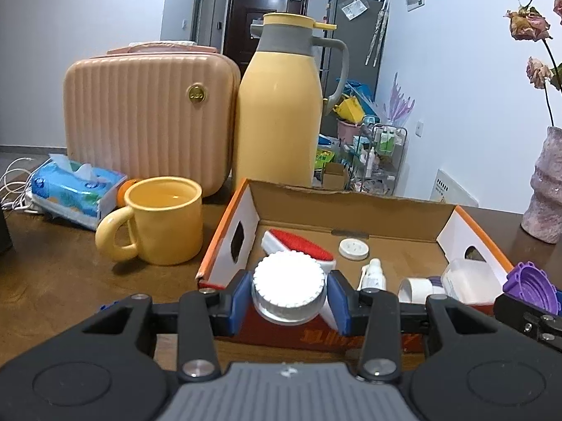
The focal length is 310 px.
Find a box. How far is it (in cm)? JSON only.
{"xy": [336, 176], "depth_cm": 218.5}
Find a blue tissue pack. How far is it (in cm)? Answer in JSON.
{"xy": [84, 202], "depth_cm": 35.7}
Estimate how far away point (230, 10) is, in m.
3.917
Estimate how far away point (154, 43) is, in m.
0.458
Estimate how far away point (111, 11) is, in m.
2.046
